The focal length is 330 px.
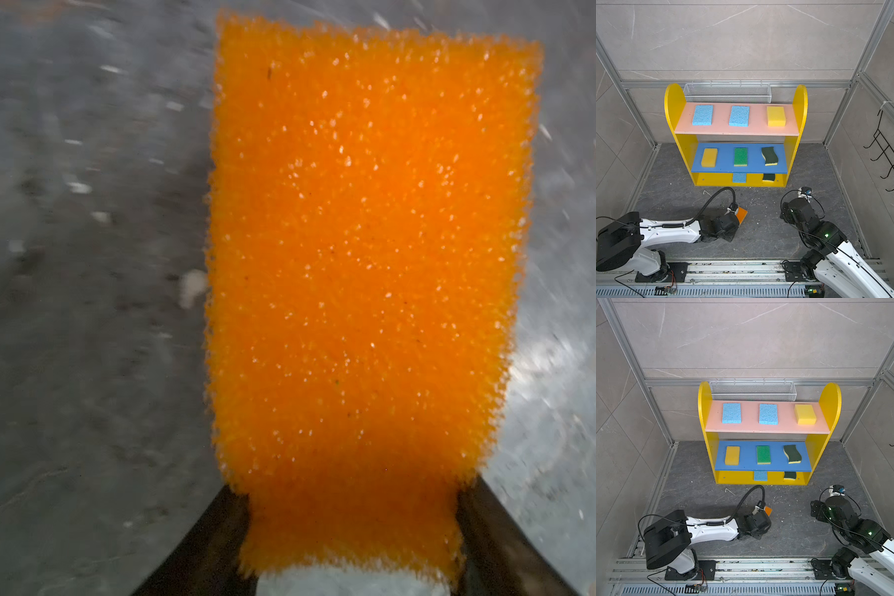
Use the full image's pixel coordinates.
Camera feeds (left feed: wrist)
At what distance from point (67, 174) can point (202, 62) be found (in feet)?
0.195

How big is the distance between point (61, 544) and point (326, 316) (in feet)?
0.418

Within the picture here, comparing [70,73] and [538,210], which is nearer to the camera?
[538,210]

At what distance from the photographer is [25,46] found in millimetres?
132

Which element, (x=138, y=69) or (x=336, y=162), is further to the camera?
(x=138, y=69)

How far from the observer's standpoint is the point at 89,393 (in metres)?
0.130

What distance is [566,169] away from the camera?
0.104 metres

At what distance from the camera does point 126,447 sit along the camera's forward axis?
129 mm

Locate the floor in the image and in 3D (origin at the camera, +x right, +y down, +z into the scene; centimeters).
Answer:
[32,309], at (-8.9, 0.3, 13.3)

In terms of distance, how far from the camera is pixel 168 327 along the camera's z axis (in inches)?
4.96

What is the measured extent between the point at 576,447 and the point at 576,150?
10.0 cm

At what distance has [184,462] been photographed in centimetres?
12.6

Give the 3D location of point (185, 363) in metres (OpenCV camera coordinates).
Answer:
(-0.037, 0.021, 0.125)

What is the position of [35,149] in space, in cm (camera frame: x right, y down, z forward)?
(-8.9, -4.9, 13.2)

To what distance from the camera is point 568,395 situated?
10.5cm

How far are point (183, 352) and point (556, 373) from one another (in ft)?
0.431

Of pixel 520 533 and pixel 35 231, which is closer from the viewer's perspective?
pixel 520 533

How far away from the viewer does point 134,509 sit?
12.8cm
